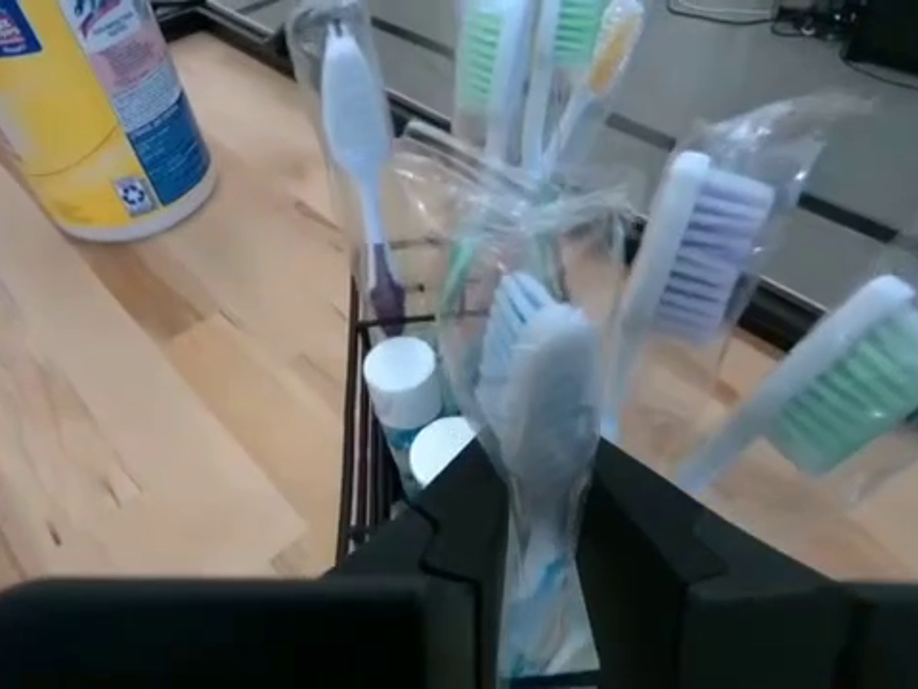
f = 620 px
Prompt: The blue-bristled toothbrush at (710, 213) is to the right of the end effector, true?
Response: yes

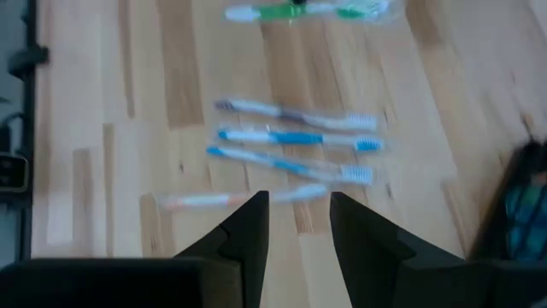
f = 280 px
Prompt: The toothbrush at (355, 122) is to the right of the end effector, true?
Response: yes

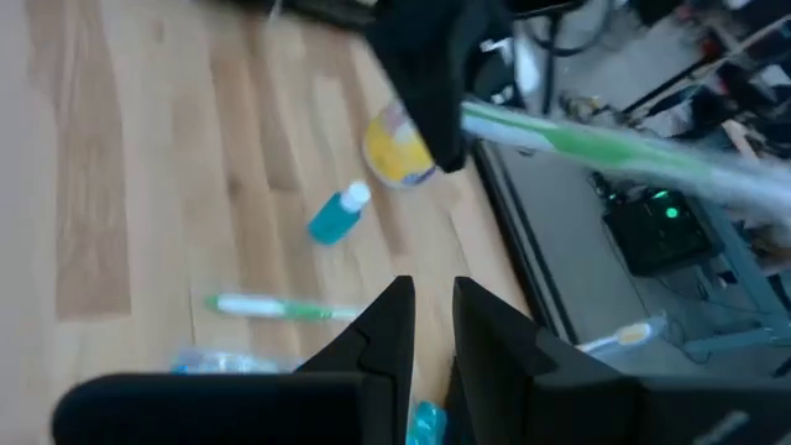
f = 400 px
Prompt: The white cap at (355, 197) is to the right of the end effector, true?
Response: no

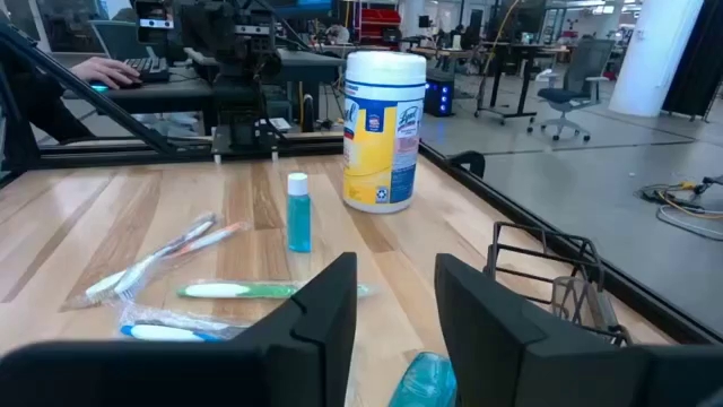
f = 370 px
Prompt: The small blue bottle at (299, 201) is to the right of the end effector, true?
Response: no

